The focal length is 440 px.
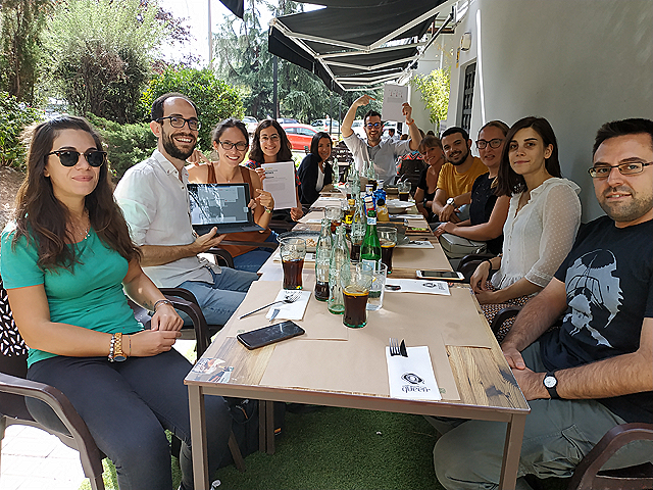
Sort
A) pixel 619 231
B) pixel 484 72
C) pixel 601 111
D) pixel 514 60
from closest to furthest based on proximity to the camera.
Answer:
pixel 619 231 < pixel 601 111 < pixel 514 60 < pixel 484 72

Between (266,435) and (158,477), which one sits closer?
(158,477)

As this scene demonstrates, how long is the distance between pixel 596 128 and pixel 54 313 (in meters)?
2.97

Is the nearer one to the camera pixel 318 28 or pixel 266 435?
pixel 266 435

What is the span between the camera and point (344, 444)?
2074mm

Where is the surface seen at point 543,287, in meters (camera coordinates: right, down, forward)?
(1.09, 0.21, 2.21)

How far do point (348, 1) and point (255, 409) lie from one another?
10.9 ft

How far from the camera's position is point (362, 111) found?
31266 mm

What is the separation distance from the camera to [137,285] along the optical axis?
194 cm

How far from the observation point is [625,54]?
2.34 m

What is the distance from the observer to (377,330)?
146 cm

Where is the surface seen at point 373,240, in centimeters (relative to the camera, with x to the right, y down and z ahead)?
(23, -2, 215)

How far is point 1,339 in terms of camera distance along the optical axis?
60.9 inches

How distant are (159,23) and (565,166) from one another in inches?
413

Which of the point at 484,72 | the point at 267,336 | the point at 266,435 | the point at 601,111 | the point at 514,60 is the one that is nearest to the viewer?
the point at 267,336

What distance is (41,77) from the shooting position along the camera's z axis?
8.64m

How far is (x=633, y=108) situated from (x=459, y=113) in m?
5.88

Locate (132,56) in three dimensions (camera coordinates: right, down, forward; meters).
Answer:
(-4.12, -3.99, 9.30)

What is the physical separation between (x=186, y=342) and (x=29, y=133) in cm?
183

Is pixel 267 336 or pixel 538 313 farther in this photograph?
pixel 538 313

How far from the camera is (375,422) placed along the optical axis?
2238mm

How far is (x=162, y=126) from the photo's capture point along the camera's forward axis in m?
2.46

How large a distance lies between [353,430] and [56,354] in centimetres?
136
